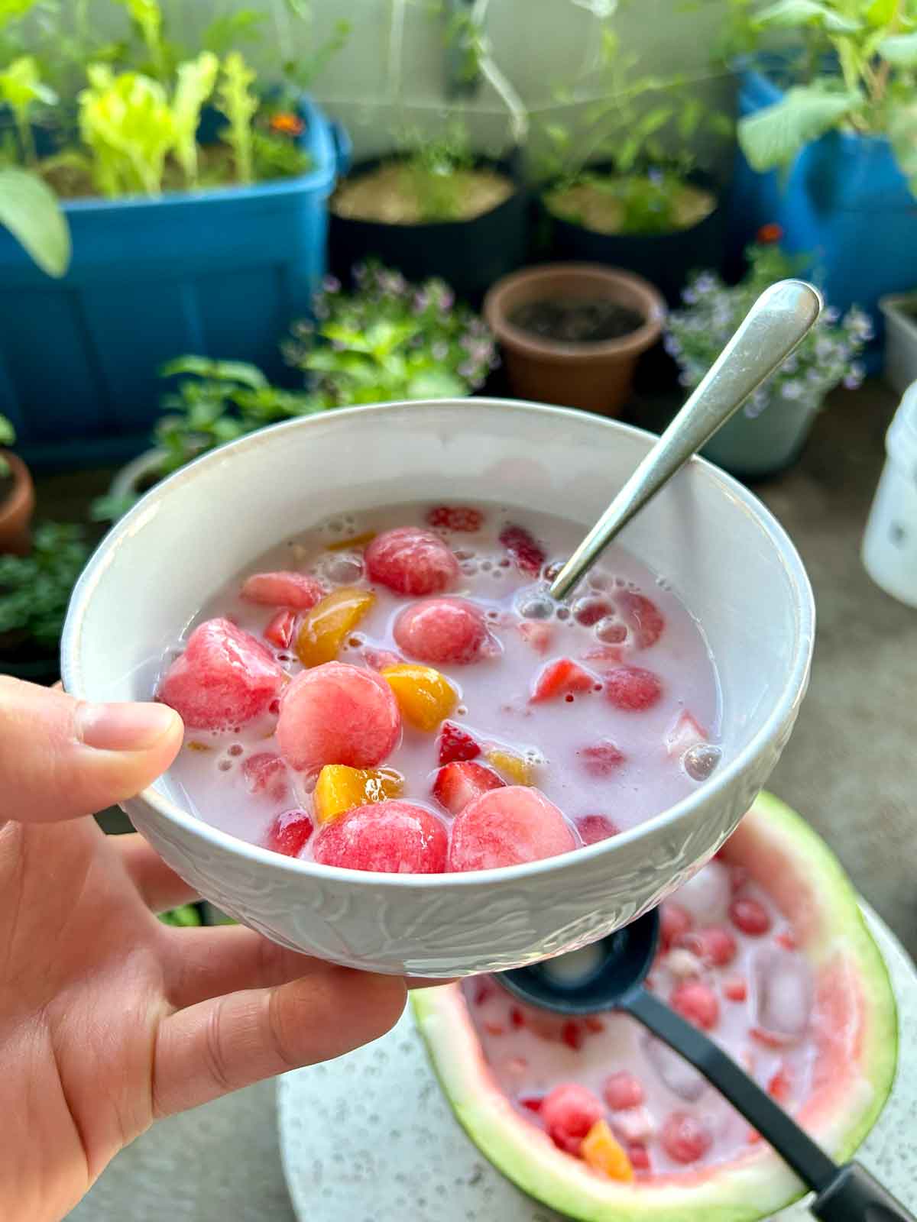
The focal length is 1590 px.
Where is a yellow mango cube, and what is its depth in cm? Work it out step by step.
Position in the image: (352, 788)
Endpoints: (312, 798), (403, 777)
Size in the image = sqrt((403 - 312)^2 + (798 - 777)^2) = 93 px
True size: about 1.8 cm
Depth = focal length * true size / size in the image = 1590 * 1.8 / 93 = 30.8 cm
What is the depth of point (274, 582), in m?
0.357
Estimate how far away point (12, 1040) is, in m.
0.354
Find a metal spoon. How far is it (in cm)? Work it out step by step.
Position in the image: (704, 412)
Endpoints: (550, 596), (810, 285)
Size in the image = sqrt((810 - 550)^2 + (596 - 285)^2) = 405 px
True size: about 8.5 cm
Depth = focal length * true size / size in the image = 1590 * 8.5 / 405 = 33.4 cm
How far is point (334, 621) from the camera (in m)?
0.348
